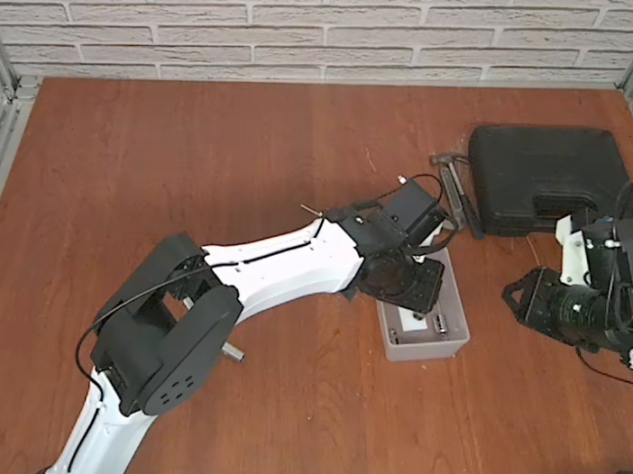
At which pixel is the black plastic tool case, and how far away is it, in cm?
(513, 168), 105.2 cm
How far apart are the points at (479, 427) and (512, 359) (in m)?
0.11
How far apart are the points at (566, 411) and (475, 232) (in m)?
0.28
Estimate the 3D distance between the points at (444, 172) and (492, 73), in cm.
27.9
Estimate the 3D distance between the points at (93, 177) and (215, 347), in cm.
64.3
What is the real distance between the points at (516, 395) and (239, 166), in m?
0.54
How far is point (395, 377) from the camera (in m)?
0.89
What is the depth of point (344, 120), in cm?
118.3
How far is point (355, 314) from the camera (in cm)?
94.1
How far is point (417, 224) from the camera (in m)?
0.74
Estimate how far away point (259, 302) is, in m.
0.57
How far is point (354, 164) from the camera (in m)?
1.12
